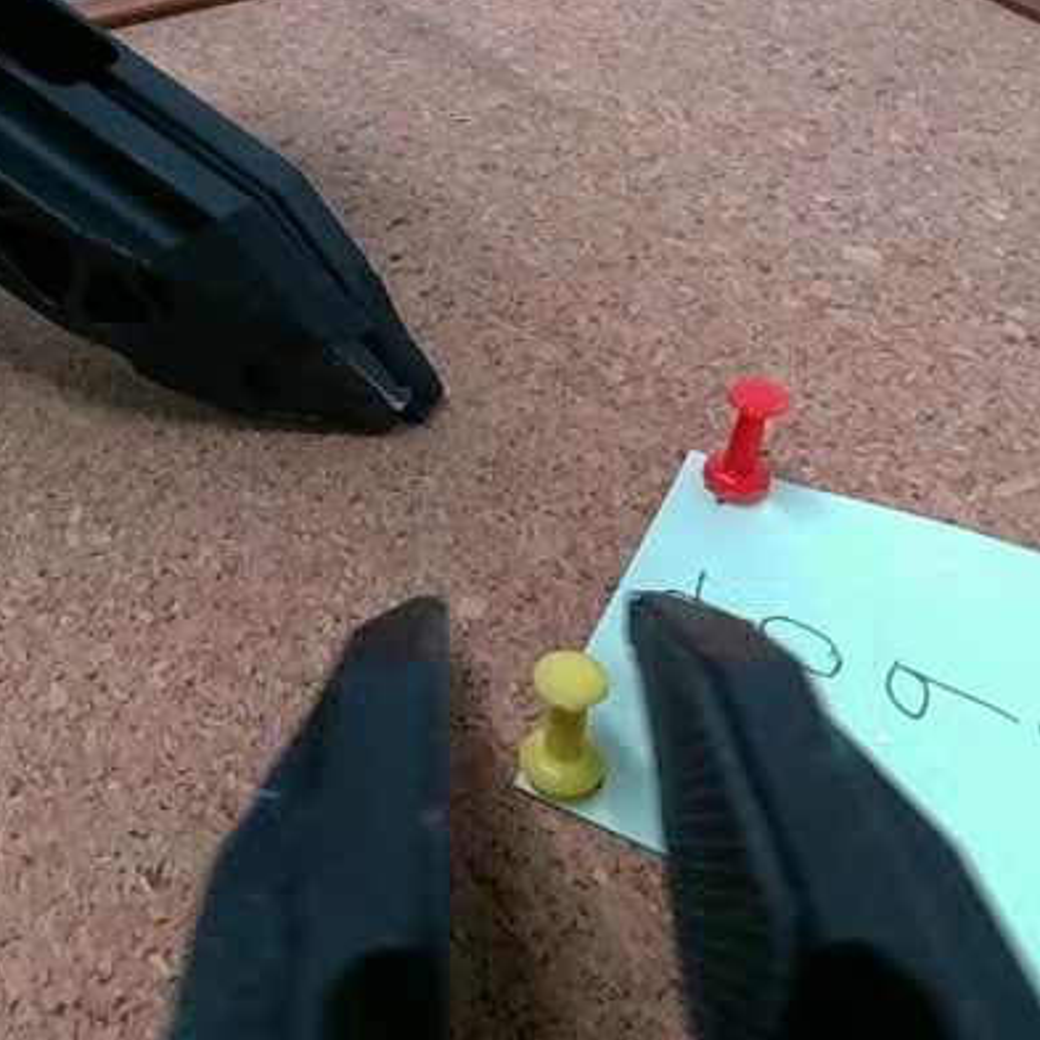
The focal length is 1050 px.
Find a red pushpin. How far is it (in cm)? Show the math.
Position in the image: (742, 480)
Opposite edges: (731, 501), (759, 380)
Span in pixels = sqrt((759 - 731)^2 + (501 - 380)^2) = 124 px
Real span ≈ 1.4 cm
Distance = focal length * real span / span in pixels = 1050 * 1.4 / 124 = 11.9 cm
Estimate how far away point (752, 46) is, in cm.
20.5
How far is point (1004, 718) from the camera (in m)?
0.103
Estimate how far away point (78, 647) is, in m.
0.115
